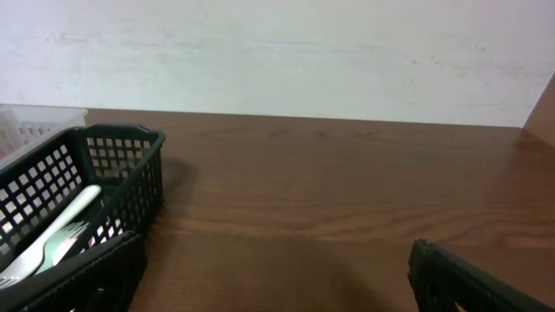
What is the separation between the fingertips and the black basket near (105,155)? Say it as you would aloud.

Fourteen inches

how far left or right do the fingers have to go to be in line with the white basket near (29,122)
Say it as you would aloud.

Left by thirteen inches

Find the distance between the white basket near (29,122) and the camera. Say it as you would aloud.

Fifteen inches

